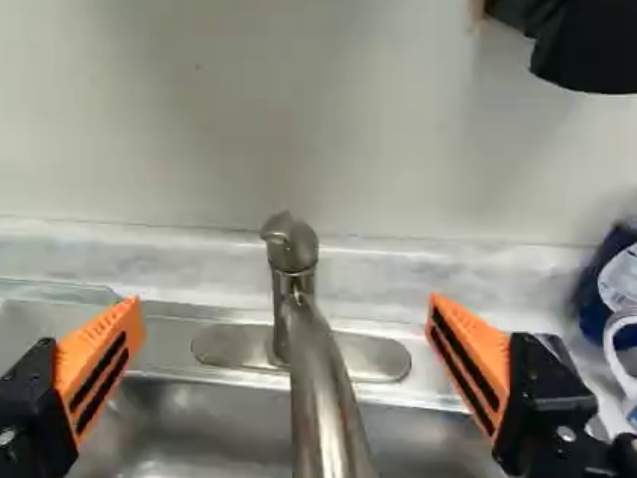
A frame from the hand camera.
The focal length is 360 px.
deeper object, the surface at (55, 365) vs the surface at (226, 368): surface at (226, 368)
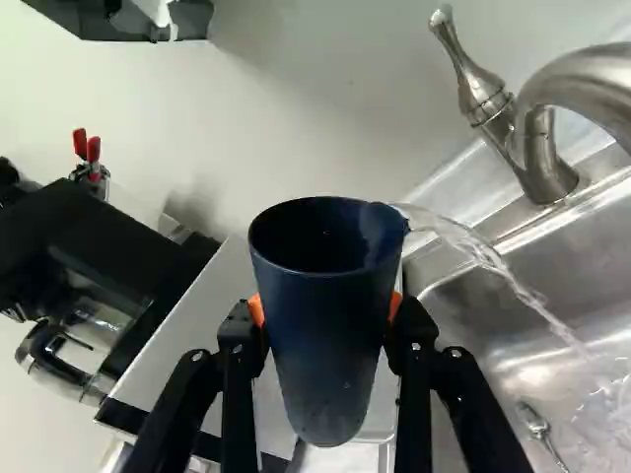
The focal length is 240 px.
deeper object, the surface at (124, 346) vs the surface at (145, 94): surface at (145, 94)
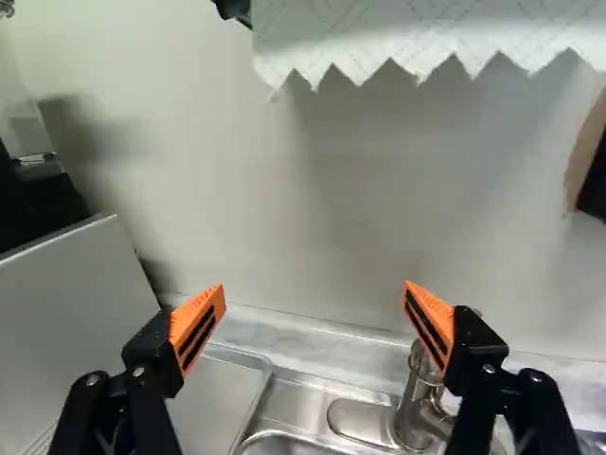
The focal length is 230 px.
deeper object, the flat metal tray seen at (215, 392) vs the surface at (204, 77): flat metal tray seen at (215, 392)
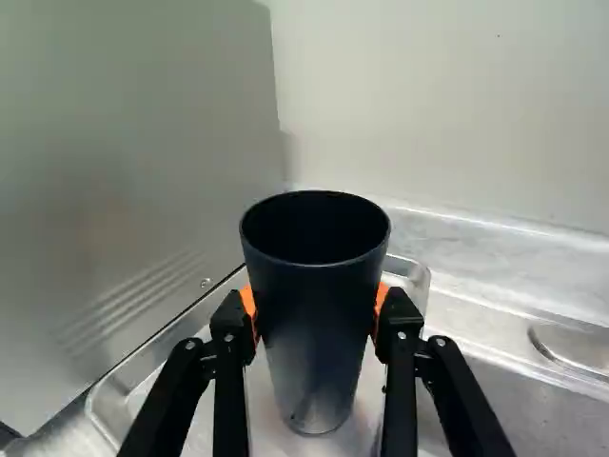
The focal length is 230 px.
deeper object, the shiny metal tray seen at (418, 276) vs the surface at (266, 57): shiny metal tray seen at (418, 276)
